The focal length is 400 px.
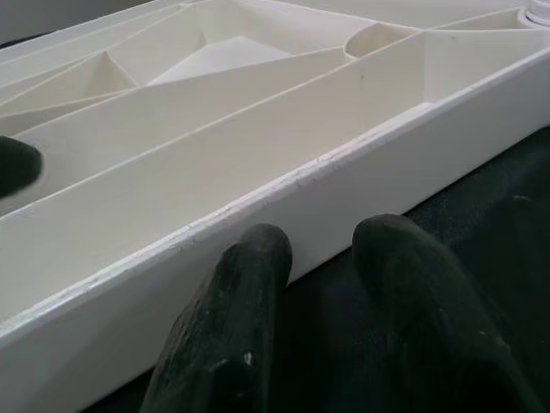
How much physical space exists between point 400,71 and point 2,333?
14.8 centimetres

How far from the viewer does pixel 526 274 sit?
0.104 metres

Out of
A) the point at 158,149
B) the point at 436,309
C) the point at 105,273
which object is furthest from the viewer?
the point at 158,149

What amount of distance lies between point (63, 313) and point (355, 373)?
0.066 m

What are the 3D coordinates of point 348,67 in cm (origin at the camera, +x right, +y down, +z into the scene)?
(2.6, -4.9, 13.9)

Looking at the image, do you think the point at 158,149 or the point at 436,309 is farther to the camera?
the point at 158,149

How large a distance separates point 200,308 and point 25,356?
44mm

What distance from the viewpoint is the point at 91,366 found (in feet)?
0.304

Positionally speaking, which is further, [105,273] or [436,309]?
[105,273]

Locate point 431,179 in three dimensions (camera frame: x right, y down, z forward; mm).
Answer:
(50, -9, 126)

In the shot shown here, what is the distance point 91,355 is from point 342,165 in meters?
0.073

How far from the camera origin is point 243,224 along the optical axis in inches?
3.74

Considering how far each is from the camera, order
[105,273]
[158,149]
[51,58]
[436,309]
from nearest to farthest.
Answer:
[436,309]
[105,273]
[158,149]
[51,58]

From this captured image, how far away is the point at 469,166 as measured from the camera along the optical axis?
0.431 feet

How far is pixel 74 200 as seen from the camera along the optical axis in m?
0.116

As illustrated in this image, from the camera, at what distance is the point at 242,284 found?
0.069 m

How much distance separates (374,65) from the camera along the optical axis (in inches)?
5.71

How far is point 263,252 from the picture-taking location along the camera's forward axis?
0.078 metres

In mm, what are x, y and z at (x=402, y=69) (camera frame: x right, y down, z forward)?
(50, -54, 154)

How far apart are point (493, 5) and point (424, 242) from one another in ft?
0.468

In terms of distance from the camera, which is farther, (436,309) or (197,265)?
(197,265)

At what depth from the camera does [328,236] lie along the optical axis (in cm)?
11.3

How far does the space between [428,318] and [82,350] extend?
0.072m
